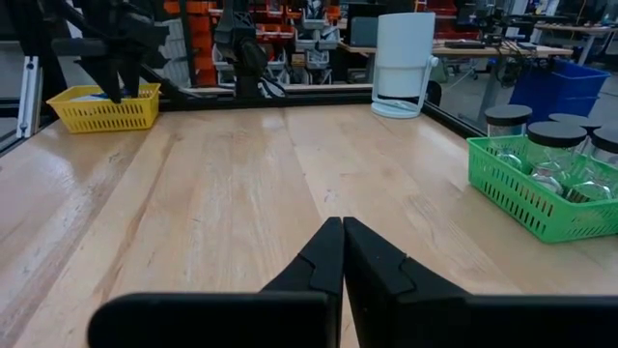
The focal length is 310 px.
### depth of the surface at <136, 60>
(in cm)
~51.7 centimetres

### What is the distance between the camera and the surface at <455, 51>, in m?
~2.186 metres

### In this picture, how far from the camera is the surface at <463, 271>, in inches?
~10.9 inches

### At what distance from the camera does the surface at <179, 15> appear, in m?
~2.330 metres

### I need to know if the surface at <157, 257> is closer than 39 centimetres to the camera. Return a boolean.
true

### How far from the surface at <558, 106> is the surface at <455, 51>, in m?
~0.980 metres

